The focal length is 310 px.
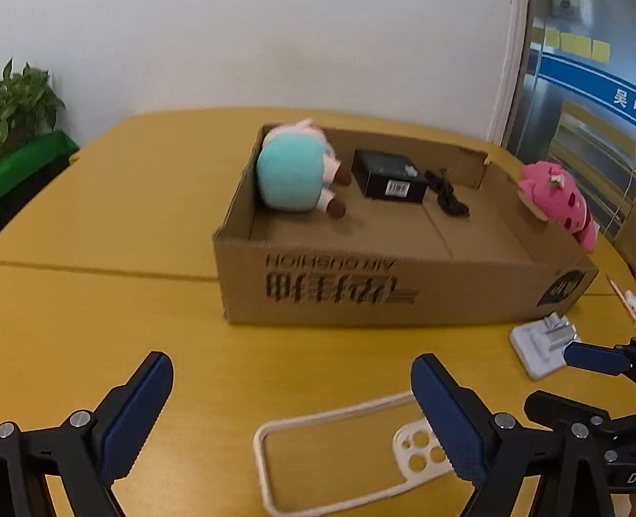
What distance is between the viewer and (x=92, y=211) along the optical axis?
1.230 feet

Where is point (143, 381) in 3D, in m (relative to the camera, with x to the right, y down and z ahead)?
(-0.056, 0.040, 0.081)

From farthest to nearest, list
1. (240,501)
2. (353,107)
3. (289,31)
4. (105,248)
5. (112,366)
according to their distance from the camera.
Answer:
(353,107) → (289,31) → (105,248) → (112,366) → (240,501)

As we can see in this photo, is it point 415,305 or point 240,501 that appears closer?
point 240,501

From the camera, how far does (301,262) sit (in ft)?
0.72

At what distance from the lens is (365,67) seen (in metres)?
0.83

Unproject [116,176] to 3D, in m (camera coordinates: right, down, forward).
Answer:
(-0.375, -0.160, 0.468)

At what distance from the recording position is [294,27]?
734 mm

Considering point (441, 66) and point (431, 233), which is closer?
point (431, 233)

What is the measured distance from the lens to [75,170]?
1.613 feet

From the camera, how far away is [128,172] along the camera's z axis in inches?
18.92

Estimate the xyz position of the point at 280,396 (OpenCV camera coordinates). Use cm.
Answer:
(-2.7, 10.5, 21.4)

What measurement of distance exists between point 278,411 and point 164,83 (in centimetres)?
103.7

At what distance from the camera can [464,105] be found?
2.988ft

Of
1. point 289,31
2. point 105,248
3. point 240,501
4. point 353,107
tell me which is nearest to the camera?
point 240,501

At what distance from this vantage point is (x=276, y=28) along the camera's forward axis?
2.404ft

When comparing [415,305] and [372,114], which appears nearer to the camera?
[415,305]

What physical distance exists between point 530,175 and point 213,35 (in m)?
0.99

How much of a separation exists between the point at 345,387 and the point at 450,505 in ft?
0.43

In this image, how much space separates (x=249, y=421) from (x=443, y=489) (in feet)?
0.51

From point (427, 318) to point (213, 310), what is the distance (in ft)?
0.66

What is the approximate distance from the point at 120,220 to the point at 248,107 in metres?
0.70

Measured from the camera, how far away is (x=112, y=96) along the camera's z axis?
0.79 metres
